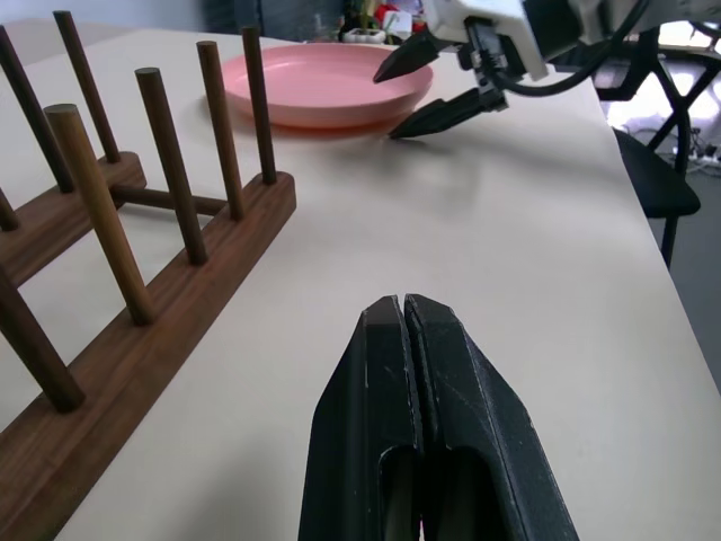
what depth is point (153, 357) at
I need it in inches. 6.4 in
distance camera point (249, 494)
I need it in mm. 136 mm
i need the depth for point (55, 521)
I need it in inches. 5.0 in
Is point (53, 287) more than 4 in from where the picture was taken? yes
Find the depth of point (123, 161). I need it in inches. 10.9 in
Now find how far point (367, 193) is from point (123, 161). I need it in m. 0.155 m
